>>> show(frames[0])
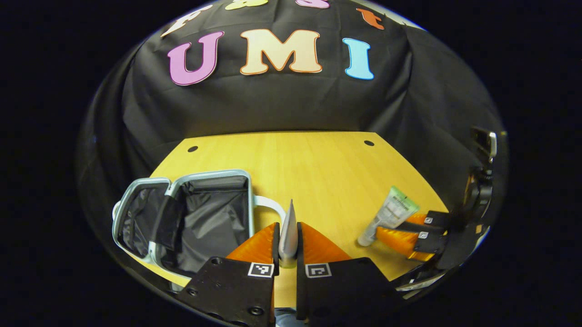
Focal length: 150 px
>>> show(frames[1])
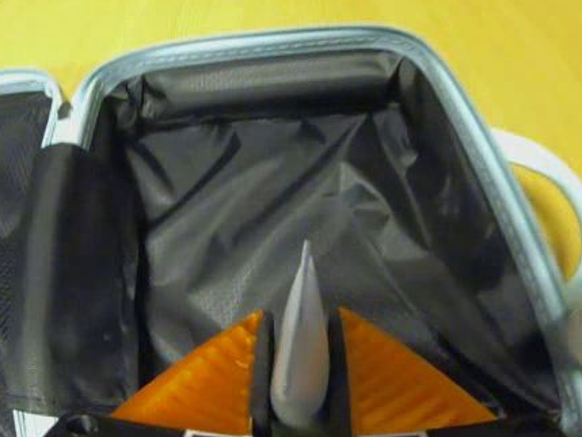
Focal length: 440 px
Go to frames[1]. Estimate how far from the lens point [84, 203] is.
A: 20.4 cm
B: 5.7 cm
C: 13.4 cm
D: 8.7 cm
A

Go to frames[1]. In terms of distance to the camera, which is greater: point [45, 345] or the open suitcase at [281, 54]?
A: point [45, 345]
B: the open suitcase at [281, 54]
B

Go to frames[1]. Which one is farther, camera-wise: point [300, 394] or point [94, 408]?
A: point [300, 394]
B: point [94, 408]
B

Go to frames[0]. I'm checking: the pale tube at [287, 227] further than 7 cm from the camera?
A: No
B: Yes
B

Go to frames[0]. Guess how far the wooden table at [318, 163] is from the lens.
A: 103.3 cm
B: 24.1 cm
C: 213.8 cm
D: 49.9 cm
D

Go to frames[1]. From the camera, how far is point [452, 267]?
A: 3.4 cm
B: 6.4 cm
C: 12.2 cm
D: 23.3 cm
D

